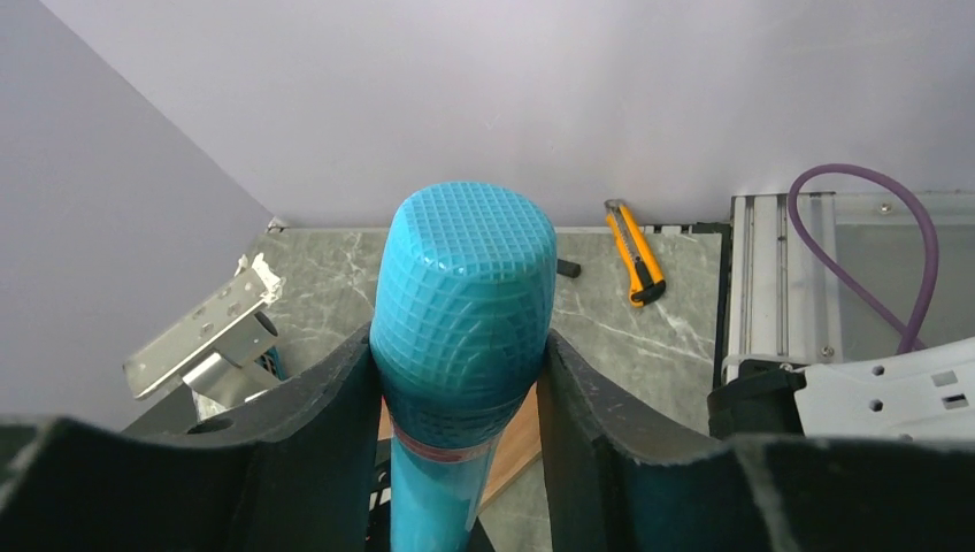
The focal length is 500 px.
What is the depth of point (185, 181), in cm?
71.4
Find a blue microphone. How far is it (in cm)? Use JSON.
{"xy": [465, 292], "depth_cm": 9.8}
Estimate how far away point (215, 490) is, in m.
0.051
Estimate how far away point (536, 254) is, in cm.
10.4
